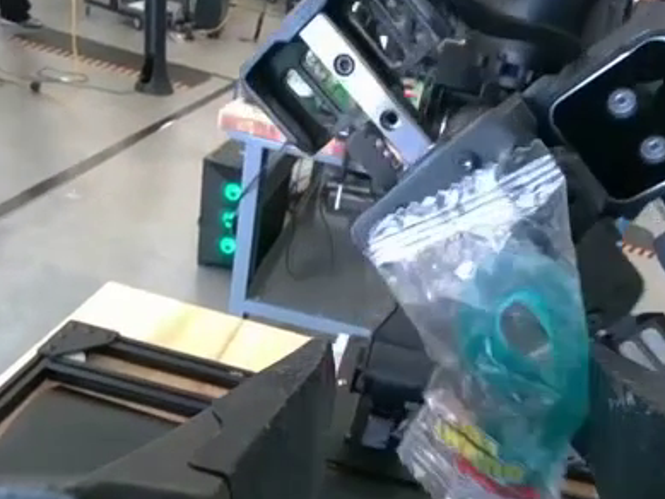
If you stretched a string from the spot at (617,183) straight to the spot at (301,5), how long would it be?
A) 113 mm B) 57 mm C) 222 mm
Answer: A
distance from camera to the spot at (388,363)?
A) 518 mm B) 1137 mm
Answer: A
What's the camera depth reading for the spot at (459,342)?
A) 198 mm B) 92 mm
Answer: B
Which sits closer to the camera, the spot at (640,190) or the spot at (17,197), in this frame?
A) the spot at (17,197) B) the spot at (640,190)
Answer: B
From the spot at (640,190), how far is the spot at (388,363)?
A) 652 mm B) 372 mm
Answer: B
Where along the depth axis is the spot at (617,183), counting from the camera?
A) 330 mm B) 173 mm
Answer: B
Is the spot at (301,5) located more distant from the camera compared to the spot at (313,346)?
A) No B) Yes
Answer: B
